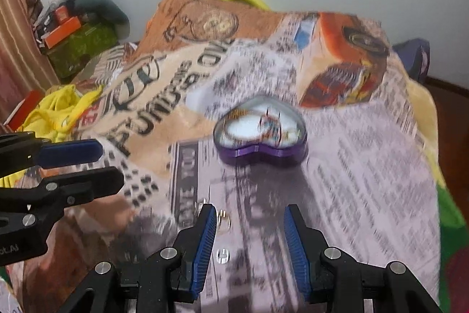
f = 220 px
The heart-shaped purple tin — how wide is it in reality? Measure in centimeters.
~9.9 cm

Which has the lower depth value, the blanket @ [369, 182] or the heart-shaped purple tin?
the blanket

